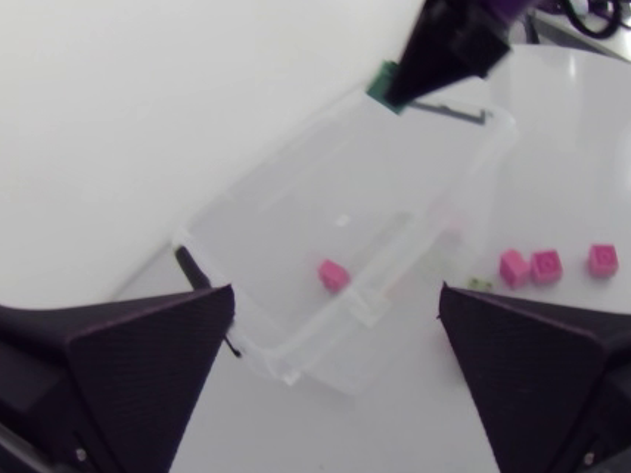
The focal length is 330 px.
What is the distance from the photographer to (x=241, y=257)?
1.108 feet

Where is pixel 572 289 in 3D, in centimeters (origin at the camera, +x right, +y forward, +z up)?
(27.9, 28.4, -6.5)

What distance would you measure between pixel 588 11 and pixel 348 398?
1.357 m

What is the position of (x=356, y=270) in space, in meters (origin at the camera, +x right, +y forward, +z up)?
(0.050, 0.414, -0.043)

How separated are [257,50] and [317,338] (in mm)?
580

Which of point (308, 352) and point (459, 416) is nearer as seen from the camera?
point (308, 352)

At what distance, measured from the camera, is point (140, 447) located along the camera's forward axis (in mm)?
56

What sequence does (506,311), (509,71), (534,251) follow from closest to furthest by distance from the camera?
(506,311)
(534,251)
(509,71)

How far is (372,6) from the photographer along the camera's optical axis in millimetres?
701

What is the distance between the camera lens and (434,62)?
0.547 ft

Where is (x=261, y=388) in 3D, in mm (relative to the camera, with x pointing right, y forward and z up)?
(-62, 349, -173)

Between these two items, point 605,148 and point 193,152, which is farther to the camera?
point 193,152

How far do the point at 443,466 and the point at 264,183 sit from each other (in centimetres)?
32.0

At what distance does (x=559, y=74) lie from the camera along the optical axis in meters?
0.552

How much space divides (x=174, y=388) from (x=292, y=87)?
0.686 meters

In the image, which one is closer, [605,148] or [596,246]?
[596,246]

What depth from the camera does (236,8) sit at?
0.498 m

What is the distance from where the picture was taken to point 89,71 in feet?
1.261

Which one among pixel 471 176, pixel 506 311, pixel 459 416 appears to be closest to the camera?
pixel 506 311

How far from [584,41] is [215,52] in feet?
3.711

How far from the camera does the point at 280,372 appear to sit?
174 mm

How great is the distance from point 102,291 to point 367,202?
0.506 metres

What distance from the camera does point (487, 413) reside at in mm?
71
